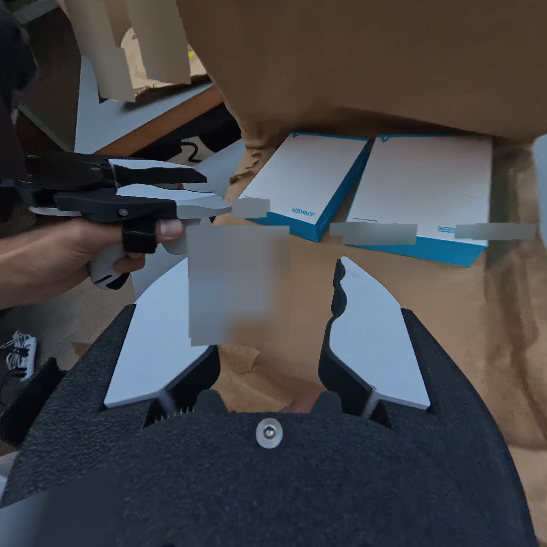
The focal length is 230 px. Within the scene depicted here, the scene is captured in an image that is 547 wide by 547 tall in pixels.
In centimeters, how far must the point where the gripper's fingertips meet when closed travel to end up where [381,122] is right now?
30.4

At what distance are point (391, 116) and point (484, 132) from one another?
102mm

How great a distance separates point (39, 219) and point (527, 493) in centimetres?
37.9

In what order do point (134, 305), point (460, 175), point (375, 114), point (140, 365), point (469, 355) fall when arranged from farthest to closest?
1. point (375, 114)
2. point (460, 175)
3. point (469, 355)
4. point (134, 305)
5. point (140, 365)

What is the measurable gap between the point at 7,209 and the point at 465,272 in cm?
39.1

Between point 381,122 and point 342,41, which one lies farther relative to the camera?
point 381,122

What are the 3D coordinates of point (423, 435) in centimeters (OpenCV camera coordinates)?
(3.4, 3.7, 5.3)

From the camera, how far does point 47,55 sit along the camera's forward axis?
2.182 metres

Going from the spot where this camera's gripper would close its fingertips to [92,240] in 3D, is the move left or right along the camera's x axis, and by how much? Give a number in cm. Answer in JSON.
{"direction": "left", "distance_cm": 13.1}

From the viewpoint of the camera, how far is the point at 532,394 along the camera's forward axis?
16.5cm

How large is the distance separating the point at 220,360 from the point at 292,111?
0.350m

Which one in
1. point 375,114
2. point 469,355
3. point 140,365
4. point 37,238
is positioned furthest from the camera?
point 375,114

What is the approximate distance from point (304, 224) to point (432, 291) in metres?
0.159

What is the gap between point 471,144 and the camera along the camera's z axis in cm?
27.3

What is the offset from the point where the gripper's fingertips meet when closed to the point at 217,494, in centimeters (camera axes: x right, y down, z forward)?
(-0.8, 4.9, -10.2)

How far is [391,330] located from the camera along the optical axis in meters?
0.079

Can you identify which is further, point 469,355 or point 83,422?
point 469,355

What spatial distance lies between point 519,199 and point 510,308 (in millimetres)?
124

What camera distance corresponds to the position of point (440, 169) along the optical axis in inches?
10.56

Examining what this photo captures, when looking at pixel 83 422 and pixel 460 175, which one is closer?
pixel 83 422

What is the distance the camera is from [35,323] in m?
1.538

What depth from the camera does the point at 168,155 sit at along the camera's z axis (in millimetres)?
605

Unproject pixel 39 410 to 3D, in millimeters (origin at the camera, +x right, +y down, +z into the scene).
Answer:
(-147, 86, 144)

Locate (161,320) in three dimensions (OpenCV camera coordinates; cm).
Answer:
(-3.9, 1.6, 8.0)

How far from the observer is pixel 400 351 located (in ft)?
0.235

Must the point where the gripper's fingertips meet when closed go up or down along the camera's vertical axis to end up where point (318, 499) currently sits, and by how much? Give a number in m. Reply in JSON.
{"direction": "down", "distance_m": 0.050}

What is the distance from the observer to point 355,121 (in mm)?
332
